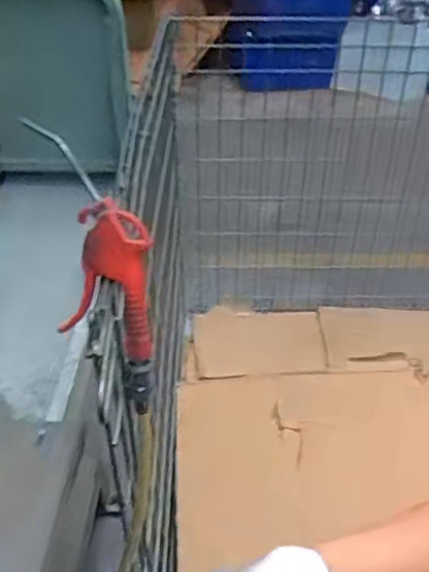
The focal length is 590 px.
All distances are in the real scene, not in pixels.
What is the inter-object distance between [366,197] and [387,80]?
37.8cm

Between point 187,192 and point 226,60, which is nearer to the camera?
point 226,60

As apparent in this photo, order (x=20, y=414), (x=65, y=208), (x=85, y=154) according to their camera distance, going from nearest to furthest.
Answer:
(x=20, y=414), (x=65, y=208), (x=85, y=154)

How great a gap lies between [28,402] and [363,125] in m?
0.936

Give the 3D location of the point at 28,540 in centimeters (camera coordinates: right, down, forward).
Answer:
(-13.0, 17.7, 40.7)

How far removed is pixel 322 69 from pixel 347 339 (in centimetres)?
64.8

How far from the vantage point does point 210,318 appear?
159.3 centimetres

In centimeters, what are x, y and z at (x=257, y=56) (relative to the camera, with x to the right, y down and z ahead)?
(8.7, -46.4, 122.9)

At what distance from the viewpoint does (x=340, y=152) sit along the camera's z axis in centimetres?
133.7

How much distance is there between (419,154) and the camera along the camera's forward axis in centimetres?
141.7

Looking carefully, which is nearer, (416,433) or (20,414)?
(20,414)

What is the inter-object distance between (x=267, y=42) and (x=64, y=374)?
0.871m

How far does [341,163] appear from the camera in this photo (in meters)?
1.376

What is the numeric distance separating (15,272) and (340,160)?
31.73 inches

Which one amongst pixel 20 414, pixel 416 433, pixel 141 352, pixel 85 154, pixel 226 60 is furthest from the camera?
pixel 416 433

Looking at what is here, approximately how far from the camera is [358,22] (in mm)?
1170

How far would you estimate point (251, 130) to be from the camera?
51.31 inches

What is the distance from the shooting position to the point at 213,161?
4.605 ft

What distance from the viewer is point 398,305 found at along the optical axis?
159.9 cm

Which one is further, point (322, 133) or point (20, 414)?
point (322, 133)

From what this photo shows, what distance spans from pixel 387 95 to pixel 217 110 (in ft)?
2.164

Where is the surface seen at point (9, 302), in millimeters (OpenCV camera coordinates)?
(-296, 24, 866)

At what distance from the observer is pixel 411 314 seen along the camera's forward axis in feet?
5.220
